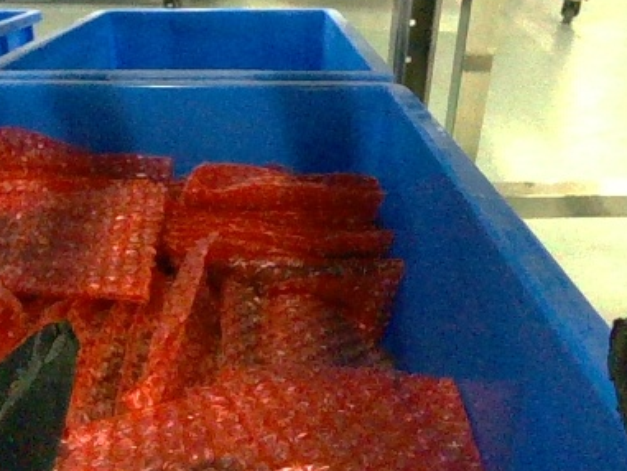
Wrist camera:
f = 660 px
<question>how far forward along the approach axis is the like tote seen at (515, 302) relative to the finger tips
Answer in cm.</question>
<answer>10.8 centimetres</answer>
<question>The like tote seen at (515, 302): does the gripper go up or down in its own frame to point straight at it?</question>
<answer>down</answer>
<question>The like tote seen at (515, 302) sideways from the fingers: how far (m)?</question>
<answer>0.072 metres right</answer>
